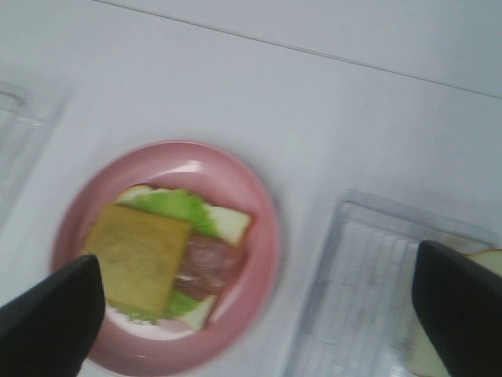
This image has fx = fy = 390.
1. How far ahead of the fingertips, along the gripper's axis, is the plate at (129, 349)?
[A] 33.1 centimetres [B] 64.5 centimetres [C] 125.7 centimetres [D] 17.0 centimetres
[D]
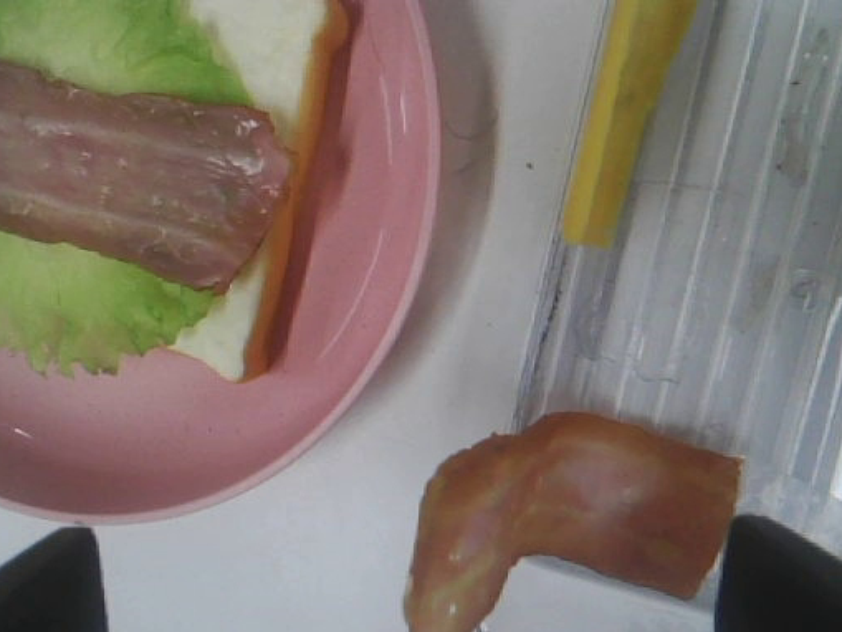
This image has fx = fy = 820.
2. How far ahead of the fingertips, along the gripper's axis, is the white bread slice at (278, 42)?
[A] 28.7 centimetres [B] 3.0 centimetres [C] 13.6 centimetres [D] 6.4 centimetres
[C]
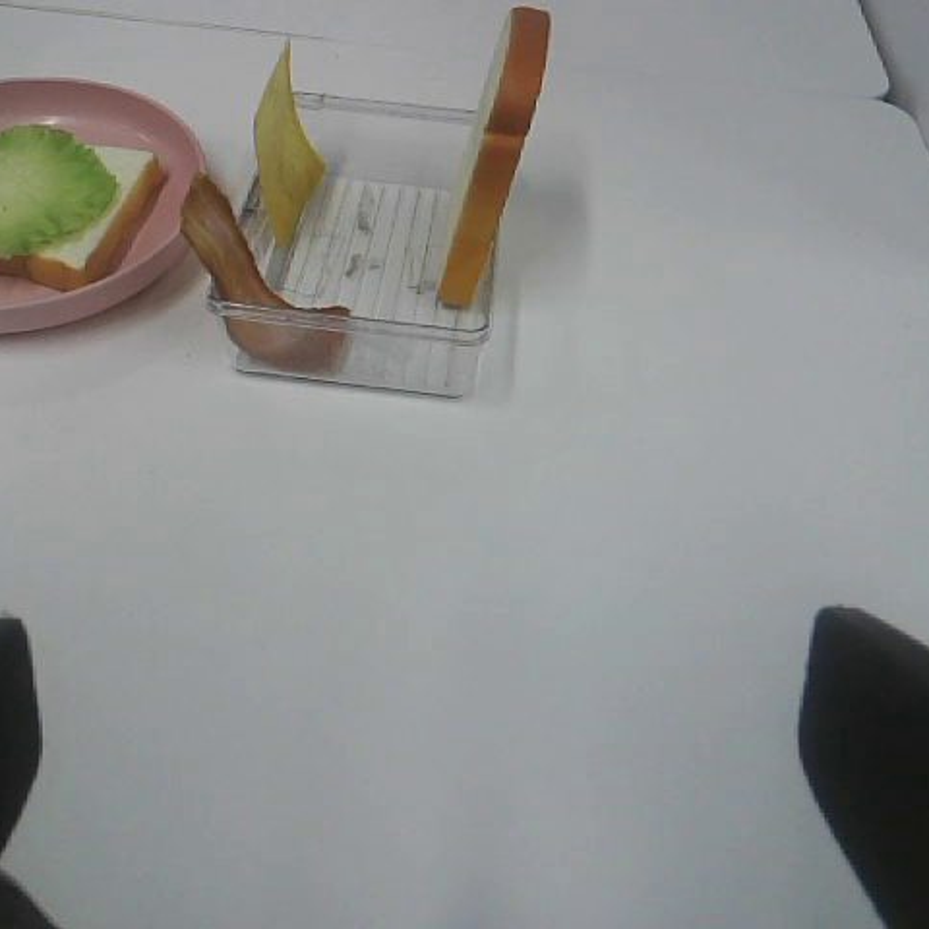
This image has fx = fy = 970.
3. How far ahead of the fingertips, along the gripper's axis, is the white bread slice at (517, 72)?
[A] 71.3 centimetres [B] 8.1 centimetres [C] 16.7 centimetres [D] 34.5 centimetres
[D]
